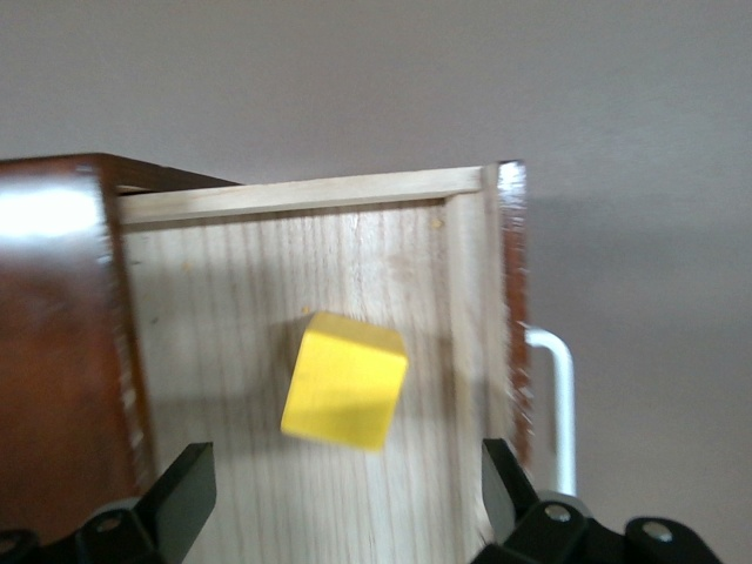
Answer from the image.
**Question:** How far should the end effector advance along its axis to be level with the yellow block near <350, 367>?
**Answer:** Approximately 4.7 cm

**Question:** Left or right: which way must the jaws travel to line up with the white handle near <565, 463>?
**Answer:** Right

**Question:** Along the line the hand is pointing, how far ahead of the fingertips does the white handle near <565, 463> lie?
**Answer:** Approximately 6.5 cm

